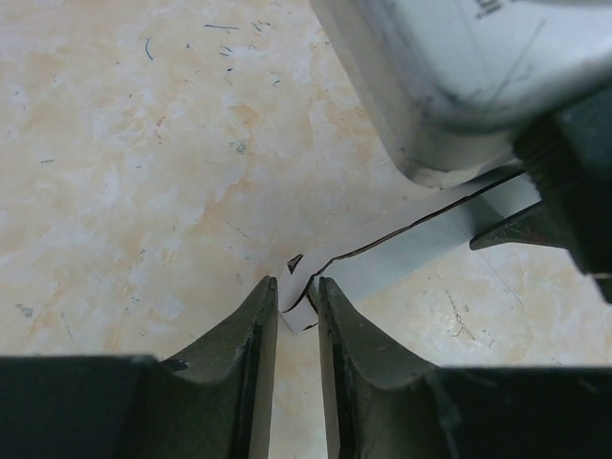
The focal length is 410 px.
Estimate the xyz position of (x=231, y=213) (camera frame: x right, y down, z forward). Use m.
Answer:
(-0.045, -0.010, 0.253)

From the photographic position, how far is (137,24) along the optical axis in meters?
0.292

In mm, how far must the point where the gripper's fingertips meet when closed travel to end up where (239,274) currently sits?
99

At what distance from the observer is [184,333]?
0.743ft

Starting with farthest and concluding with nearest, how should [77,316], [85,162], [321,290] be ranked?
[85,162] > [77,316] > [321,290]

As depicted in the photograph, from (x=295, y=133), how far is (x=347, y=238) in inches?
5.07

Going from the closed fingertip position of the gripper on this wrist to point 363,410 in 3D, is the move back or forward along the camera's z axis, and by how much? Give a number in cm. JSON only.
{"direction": "back", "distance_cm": 10.0}

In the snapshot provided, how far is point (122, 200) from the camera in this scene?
0.811 ft

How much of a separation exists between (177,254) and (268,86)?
13.3 cm

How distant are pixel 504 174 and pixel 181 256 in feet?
0.571

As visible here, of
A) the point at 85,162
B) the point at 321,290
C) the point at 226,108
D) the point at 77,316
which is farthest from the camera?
the point at 226,108

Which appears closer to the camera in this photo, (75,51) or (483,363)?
(483,363)

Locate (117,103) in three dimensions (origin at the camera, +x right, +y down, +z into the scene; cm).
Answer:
(-12.5, -8.3, 26.9)

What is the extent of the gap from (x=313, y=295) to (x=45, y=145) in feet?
0.668

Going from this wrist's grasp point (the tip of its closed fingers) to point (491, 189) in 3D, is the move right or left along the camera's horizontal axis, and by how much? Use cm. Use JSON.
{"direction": "right", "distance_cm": 7.8}

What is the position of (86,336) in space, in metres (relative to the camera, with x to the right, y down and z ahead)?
(-0.119, 0.058, 0.220)

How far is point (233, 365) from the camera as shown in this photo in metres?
0.069

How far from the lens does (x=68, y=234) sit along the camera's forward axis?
0.776 ft

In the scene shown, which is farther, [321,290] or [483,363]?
[483,363]

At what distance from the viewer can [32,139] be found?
0.254 meters

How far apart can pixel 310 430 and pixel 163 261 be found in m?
0.124

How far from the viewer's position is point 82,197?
9.64 inches

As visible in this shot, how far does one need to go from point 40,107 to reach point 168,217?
115 mm

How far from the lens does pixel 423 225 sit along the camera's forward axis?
0.165 m

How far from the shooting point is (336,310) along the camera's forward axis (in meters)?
0.106

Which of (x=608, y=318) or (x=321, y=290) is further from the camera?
(x=608, y=318)

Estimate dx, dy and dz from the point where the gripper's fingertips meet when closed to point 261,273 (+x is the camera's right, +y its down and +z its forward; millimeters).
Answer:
(-23, 6, 94)
